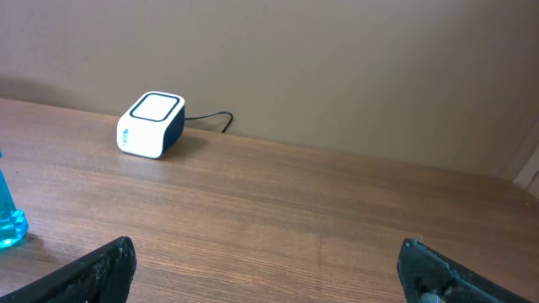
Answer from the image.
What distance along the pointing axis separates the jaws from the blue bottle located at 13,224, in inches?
6.0 inches
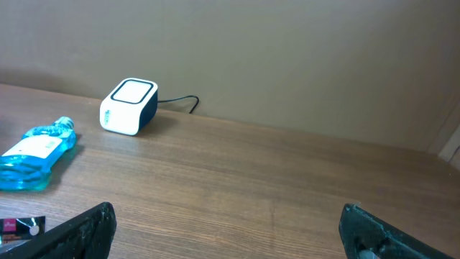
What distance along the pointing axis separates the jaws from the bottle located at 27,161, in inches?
8.0 inches
